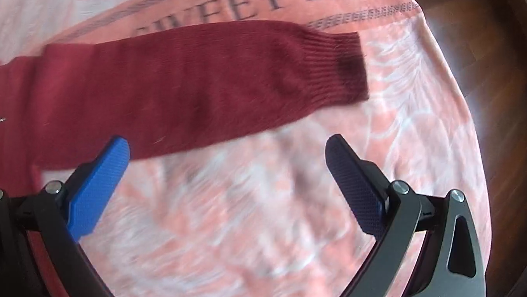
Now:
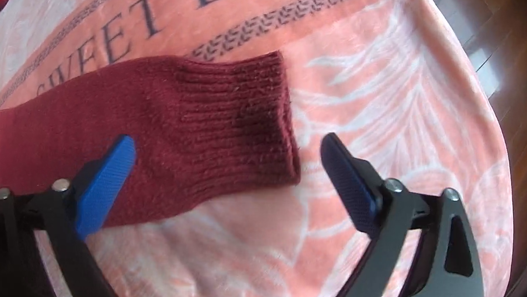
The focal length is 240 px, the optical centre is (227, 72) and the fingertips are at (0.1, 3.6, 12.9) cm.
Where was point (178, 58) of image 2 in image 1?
[300, 25]
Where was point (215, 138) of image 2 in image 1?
[326, 70]
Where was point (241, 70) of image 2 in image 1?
[339, 38]
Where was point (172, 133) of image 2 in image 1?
[298, 66]
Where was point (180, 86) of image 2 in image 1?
[302, 41]
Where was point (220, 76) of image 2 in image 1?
[327, 39]
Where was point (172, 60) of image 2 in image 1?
[296, 25]
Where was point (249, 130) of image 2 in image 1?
[345, 67]
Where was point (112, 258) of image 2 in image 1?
[219, 174]
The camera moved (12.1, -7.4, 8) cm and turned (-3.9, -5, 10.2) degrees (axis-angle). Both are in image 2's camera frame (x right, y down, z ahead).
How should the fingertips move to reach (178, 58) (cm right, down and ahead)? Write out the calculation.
In image 1: (300, 25)
Lens distortion: small
With the camera's turn undone = (300, 25) rotated by (3.9, 5, -10.2) degrees = (313, -9)
Disparity in x = 313 - 178 = 135 px
Pixels from centre = 313 - 227 = 86 px
Depth = (focal length * move right - pixels from centre * move ahead) / disparity = (240 * 12.1 - 86 * 8) / 135 = (2904 - 688) / 135 = 2216 / 135 = 16.4 cm
Right of the camera = (x - centre x) * depth / focal length = (178 - 227) * 16.4 / 240 = -3.3 cm
Down from the camera = (y - centre y) * depth / focal length = (58 - 72) * 16.4 / 240 = -1.0 cm
Offset = (right, down, depth) - fingertips = (-3.3, -1.0, 16.4) - (0.1, 3.6, 12.9) = (-3.4, -4.6, 3.5) cm
Is that point where the fingertips would close? no
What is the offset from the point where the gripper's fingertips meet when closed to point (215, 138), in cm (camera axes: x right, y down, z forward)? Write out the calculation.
In image 1: (326, 70)
Lens distortion: small
With the camera's turn undone = (326, 70) rotated by (3.9, 5, -10.2) degrees = (348, 33)
Disparity in x = 348 - 215 = 133 px
Pixels from centre = 348 - 227 = 121 px
Depth = (focal length * move right - pixels from centre * move ahead) / disparity = (240 * 12.1 - 121 * 8) / 133 = (2904 - 968) / 133 = 1936 / 133 = 14.6 cm
Right of the camera = (x - centre x) * depth / focal length = (215 - 227) * 14.6 / 240 = -0.7 cm
Down from the camera = (y - centre y) * depth / focal length = (138 - 72) * 14.6 / 240 = 4.0 cm
Offset = (right, down, depth) - fingertips = (-0.7, 4.0, 14.6) - (0.1, 3.6, 12.9) = (-0.8, 0.4, 1.7) cm
Is that point where the fingertips would close? maybe
